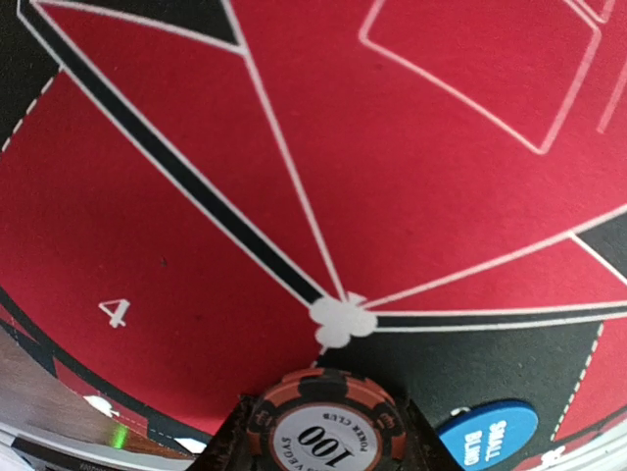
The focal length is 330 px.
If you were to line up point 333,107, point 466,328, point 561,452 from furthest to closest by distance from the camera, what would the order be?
point 561,452
point 466,328
point 333,107

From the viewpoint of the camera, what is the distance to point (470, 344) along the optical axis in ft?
0.269

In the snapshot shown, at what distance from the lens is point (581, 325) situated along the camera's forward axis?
8.1cm

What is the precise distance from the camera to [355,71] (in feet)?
0.176

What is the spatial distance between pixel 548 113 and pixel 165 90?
0.258 ft

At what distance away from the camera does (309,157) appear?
2.39 inches

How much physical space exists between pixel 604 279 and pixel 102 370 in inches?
6.46

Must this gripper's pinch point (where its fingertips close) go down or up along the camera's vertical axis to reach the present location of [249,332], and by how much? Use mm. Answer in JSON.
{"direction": "up", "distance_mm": 30}

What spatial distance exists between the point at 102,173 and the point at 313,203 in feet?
0.158

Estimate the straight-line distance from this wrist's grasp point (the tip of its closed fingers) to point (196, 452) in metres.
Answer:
0.065

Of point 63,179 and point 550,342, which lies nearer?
point 63,179

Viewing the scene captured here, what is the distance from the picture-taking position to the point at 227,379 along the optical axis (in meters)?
0.088

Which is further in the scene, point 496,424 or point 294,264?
point 496,424

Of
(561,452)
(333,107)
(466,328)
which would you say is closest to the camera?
(333,107)

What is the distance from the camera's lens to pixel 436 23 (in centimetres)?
4.9

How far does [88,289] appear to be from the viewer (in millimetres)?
75

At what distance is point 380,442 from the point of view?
0.068m

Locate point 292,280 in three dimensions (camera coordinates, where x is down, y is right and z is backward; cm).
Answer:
(0.8, -0.7, -7.3)

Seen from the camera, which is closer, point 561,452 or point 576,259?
point 576,259

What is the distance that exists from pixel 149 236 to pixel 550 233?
3.73 inches

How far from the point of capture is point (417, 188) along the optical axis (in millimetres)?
63

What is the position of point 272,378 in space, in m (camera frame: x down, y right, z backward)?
(0.037, -0.014, -0.087)

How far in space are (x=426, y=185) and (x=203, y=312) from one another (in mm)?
60

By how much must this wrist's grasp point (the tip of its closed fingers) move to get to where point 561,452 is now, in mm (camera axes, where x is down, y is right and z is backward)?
(61, 130, -29)

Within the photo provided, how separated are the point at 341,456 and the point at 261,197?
63mm

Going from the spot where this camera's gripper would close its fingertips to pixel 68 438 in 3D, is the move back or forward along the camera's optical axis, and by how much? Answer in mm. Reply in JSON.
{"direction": "forward", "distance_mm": 32}

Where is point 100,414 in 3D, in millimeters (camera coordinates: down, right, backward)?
(72, -95, -106)
